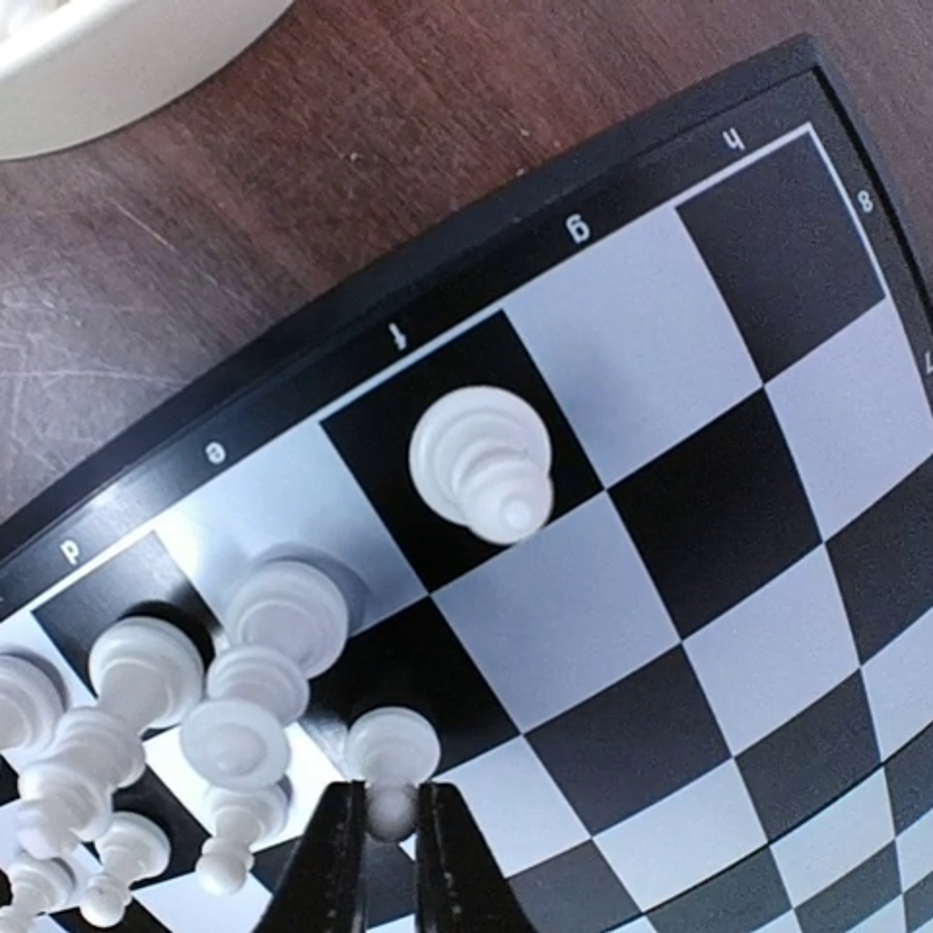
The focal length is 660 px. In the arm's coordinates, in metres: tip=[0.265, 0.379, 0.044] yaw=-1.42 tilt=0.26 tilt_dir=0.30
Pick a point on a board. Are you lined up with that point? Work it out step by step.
Board: pixel (706, 700)
Going straight down, the gripper lands at: (392, 814)
Error right in the picture ≈ 0.056 m
Error up in the picture ≈ 0.009 m
Picture right, in the arm's axes = (cos(yaw), sin(yaw)) = (cos(-1.42), sin(-1.42)) = (0.150, -0.989)
Picture up, in the arm's axes = (-sin(yaw), cos(yaw)) = (0.989, 0.150)
Move = error right × picture right + error up × picture up = 0.056 × (0.150, -0.989) + 0.009 × (0.989, 0.150) = (0.017, -0.054) m
Goal = tip + move = (0.265, 0.379) + (0.017, -0.054) = (0.282, 0.325) m
Length of the move = √(0.017² + (-0.054)²) = 0.057 m
Lined up (within 0.02 m)? 0.057 ≥ 0.02, so no
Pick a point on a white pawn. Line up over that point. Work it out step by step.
White pawn: pixel (473, 432)
Going straight down, the gripper lands at: (392, 814)
Error right in the picture ≈ 0.012 m
Error up in the picture ≈ 0.058 m
Picture right, in the arm's axes = (cos(yaw), sin(yaw)) = (cos(-1.42), sin(-1.42)) = (0.150, -0.989)
Picture up, in the arm's axes = (-sin(yaw), cos(yaw)) = (0.989, 0.150)
Move = error right × picture right + error up × picture up = 0.012 × (0.150, -0.989) + 0.058 × (0.989, 0.150) = (0.059, -0.003) m
Goal = tip + move = (0.265, 0.379) + (0.059, -0.003) = (0.324, 0.376) m
Length of the move = √(0.059² + (-0.003)²) = 0.059 m
Lined up before moving (within 0.02 m)? 0.059 ≥ 0.02, so no
